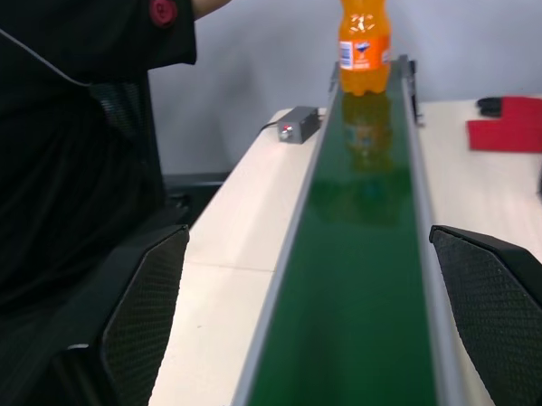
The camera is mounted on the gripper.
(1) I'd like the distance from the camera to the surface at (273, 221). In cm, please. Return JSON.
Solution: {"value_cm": 40.6}
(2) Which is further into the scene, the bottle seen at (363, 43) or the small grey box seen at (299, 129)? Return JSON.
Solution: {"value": "small grey box"}
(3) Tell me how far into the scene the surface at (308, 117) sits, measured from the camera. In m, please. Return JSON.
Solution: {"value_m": 0.536}
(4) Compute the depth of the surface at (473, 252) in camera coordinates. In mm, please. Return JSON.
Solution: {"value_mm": 81}
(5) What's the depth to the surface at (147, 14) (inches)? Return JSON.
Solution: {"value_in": 19.2}
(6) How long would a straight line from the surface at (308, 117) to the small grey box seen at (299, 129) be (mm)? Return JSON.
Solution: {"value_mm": 25}
